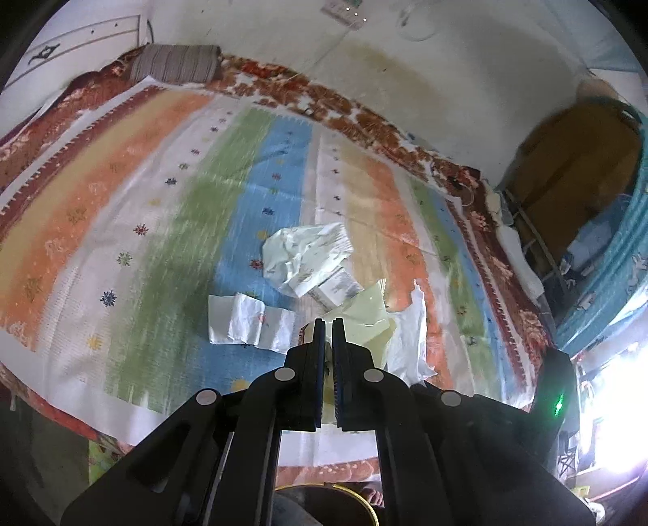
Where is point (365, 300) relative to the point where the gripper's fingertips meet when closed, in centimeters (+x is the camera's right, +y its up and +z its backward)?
(2.8, 1.0, -4.8)

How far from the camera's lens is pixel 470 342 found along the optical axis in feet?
1.58

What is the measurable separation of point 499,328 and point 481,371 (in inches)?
8.31

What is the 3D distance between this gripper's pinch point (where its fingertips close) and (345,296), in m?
0.24

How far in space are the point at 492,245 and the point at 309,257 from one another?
950 millimetres

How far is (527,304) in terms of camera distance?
735 mm

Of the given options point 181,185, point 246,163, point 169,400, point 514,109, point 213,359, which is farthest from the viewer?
point 514,109

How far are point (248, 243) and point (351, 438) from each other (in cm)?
31.6

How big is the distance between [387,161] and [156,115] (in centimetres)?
78.5

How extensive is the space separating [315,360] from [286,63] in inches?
45.88

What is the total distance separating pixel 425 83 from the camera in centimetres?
82.0

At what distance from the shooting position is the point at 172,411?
0.19 m

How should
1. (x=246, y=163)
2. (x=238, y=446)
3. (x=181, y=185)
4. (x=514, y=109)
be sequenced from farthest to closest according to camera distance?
1. (x=514, y=109)
2. (x=246, y=163)
3. (x=181, y=185)
4. (x=238, y=446)

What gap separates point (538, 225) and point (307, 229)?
3.957 feet

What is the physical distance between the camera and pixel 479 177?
1.12 m

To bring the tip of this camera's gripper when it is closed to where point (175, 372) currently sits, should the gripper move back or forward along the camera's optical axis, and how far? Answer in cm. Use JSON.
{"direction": "forward", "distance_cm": 8.6}

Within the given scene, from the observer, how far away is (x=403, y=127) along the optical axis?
1.01 metres

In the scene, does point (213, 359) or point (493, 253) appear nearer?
point (213, 359)

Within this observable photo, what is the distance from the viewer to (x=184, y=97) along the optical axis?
1.739 feet

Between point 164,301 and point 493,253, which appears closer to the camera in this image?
point 164,301

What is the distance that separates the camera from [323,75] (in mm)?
838

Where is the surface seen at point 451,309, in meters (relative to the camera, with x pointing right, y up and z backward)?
(0.283, -0.097, -0.517)

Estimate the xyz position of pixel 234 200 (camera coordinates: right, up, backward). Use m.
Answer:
(-0.164, 0.117, -0.403)

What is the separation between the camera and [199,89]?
1.936 feet

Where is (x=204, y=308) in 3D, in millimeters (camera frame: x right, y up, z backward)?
(-153, -51, -278)

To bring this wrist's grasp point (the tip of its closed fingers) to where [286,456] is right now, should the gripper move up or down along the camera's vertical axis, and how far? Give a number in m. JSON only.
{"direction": "down", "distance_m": 0.179}

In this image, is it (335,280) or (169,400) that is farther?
(335,280)
